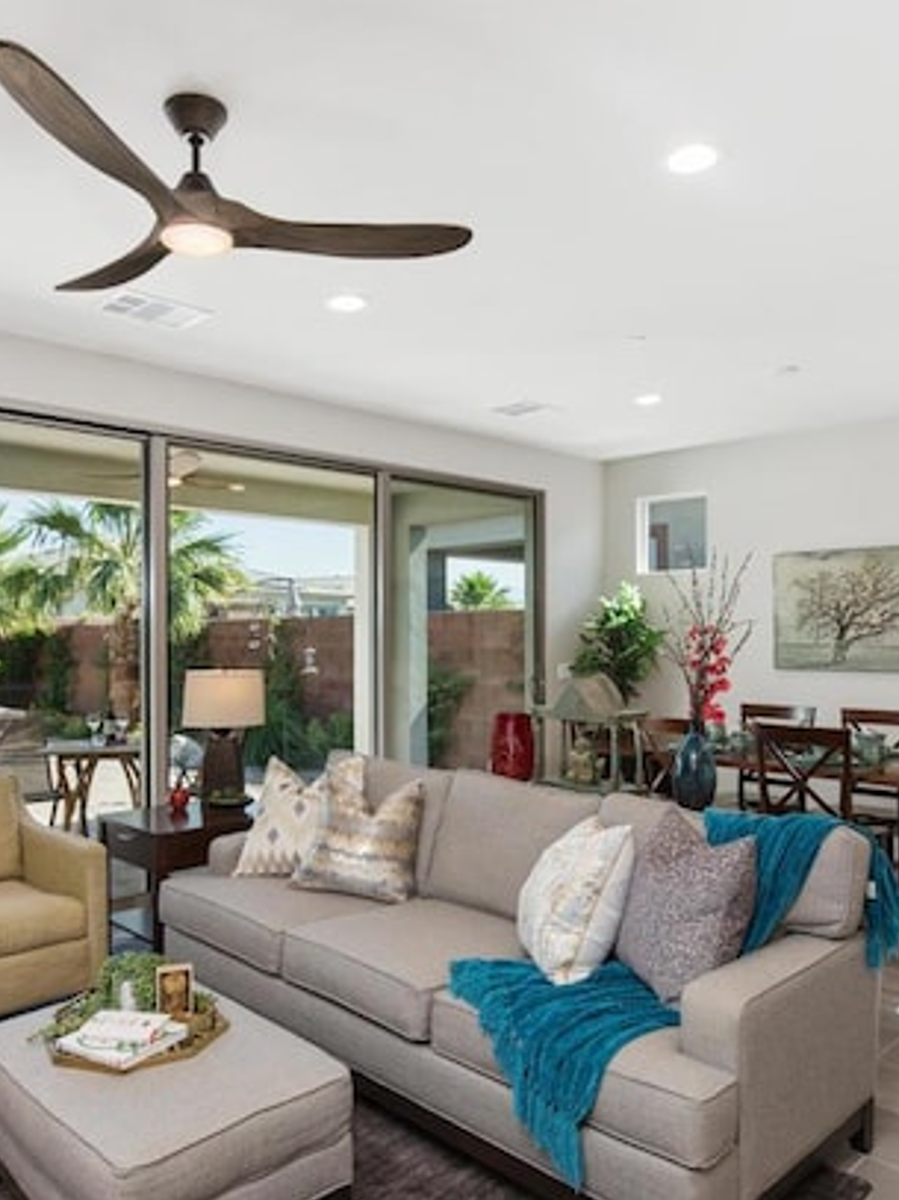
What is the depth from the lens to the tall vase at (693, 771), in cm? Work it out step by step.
Edges: (693, 718), (693, 811)
True size across the view ≈ 32.8 cm
Size in the image = 811 - 718 = 93 px
Focal length ≈ 970 px
Distance = focal length · true size / size in the image = 970 · 32.8 / 93 = 342.1 cm
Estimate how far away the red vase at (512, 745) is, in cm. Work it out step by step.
Edges: (514, 710), (511, 779)
True size across the view ≈ 28.8 cm
Size in the image = √((514 - 511)² + (779 - 710)²) = 69 px
Distance = focal length · true size / size in the image = 970 · 28.8 / 69 = 404.9 cm
